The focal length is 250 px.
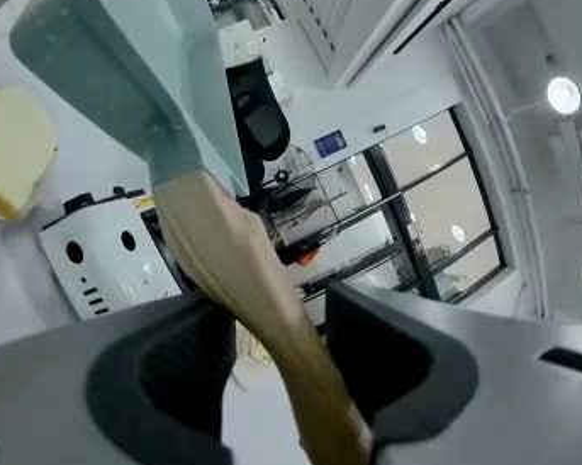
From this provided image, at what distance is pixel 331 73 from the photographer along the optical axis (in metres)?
3.114

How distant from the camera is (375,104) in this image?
11.280 feet

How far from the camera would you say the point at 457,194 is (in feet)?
13.821

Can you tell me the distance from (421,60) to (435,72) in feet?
1.019

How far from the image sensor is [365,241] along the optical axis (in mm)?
4180

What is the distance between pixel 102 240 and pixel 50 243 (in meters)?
0.057

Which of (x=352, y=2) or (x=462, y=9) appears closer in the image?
(x=352, y=2)

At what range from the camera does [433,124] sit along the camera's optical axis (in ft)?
12.685

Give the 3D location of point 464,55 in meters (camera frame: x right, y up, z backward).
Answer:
(2.882, 2.655, -3.031)

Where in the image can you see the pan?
(133,36)

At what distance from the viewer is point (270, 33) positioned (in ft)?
9.922

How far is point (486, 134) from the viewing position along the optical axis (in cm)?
364.0

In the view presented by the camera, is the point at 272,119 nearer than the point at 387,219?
Yes

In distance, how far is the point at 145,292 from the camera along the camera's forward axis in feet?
0.785

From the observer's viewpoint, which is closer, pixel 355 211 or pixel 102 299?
pixel 102 299

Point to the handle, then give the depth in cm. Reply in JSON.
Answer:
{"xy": [260, 301], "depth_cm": 8.6}

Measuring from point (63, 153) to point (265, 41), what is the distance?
389.2 cm

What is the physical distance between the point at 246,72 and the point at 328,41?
3529 millimetres

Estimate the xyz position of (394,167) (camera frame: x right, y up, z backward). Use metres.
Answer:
(1.704, 1.005, -3.944)
